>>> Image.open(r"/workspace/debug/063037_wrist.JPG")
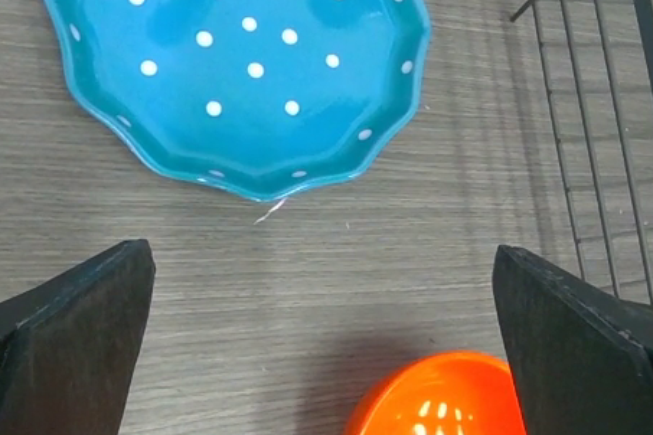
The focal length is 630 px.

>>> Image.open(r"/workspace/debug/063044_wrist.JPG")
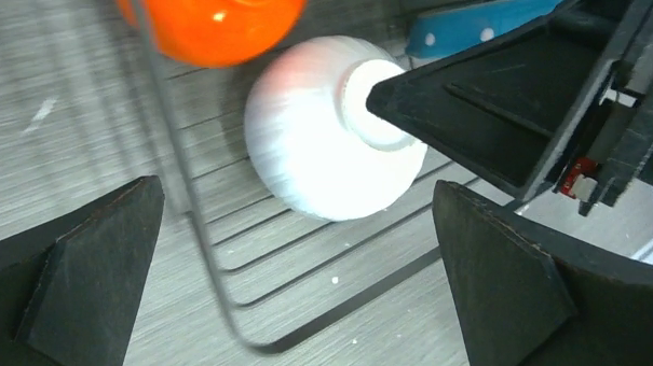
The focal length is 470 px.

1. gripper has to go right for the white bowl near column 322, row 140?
yes
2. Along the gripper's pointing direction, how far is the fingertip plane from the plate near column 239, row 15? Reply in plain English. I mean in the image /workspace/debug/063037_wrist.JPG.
About 19.5 centimeters along the axis.
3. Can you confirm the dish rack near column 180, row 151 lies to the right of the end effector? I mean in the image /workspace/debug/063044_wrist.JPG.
no
